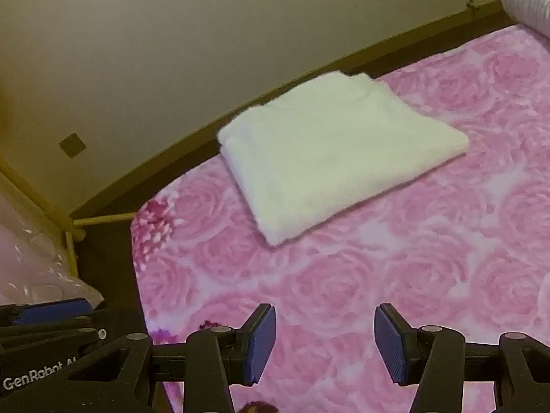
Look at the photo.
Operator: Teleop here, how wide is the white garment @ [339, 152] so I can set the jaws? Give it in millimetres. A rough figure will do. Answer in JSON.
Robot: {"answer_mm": 284}
